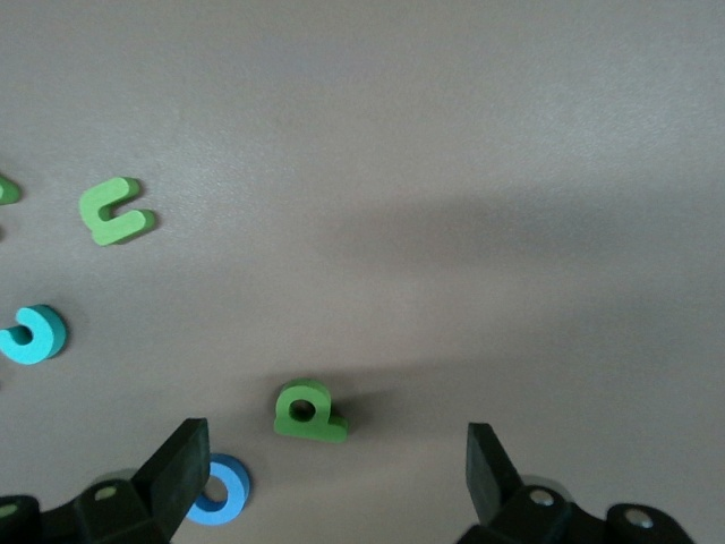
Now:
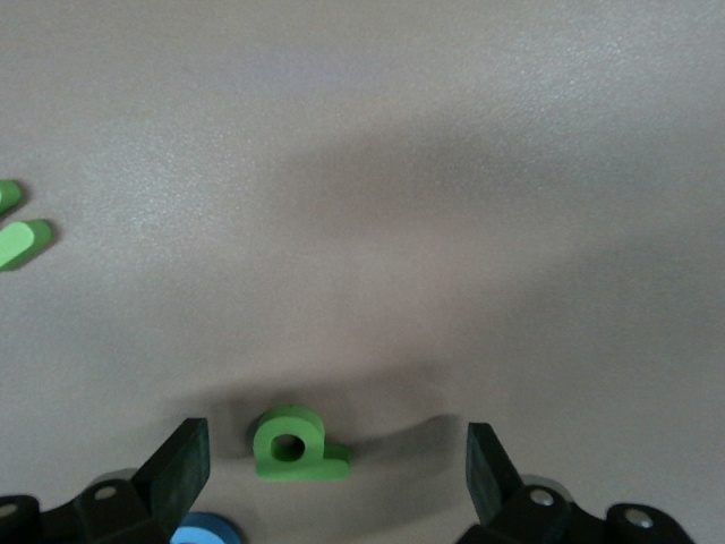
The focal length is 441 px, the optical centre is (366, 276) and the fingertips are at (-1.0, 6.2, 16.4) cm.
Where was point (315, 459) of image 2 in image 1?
[321, 423]
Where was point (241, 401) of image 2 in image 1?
[272, 370]
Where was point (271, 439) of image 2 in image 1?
[290, 401]
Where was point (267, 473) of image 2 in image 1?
[283, 428]
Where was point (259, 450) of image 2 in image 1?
[280, 409]
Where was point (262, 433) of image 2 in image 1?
[284, 396]
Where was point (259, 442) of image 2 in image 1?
[281, 403]
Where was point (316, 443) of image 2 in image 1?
[324, 410]
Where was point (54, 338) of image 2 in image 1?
[139, 299]
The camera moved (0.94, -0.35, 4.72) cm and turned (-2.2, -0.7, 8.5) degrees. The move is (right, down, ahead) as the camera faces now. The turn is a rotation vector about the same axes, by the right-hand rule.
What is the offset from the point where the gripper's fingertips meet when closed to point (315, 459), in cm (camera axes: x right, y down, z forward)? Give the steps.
In image 1: (321, 423)
Lens distortion: small
Corrected for the turn = (321, 423) rotated by (2.2, 0.7, -8.5) degrees = (348, 409)
Shift in y = 409 - 459 = -50 px
Pixels from centre = 409 - 276 = 133 px
Depth = (focal length * move down - pixels from centre * move ahead) / shift = (441 * (-0.35) - 133 * 4.72) / (-50) = (-154.35 - 627.76) / (-50) = -782.11 / (-50) = 15.6 cm
Right of the camera = (x - centre x) * depth / focal length = (315 - 366) * 15.6 / 441 = -1.8 cm
Down from the camera = (y - centre y) * depth / focal length = (459 - 276) * 15.6 / 441 = 6.5 cm
Offset = (right, down, depth) - fingertips = (-1.8, 6.5, 15.6) - (-1.0, 6.2, 16.4) = (-0.8, 0.3, -0.8) cm
Between the fingers? yes
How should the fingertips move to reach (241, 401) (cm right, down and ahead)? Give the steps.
In image 1: (272, 370)
Lens distortion: small
Corrected for the turn = (272, 370) rotated by (2.2, 0.7, -8.5) degrees = (292, 365)
Shift in x = 292 - 241 = 51 px
Pixels from centre = 292 - 366 = -74 px
Depth = (focal length * move right - pixels from centre * move ahead) / shift = (441 * 0.94 - (-74) * 4.72) / 51 = (414.54 - (-349.28)) / 51 = 763.82 / 51 = 15.0 cm
Right of the camera = (x - centre x) * depth / focal length = (241 - 366) * 15.0 / 441 = -4.3 cm
Down from the camera = (y - centre y) * depth / focal length = (401 - 276) * 15.0 / 441 = 4.3 cm
Offset = (right, down, depth) - fingertips = (-4.3, 4.3, 15.0) - (-1.0, 6.2, 16.4) = (-3.3, -1.9, -1.4) cm
Between the fingers? no
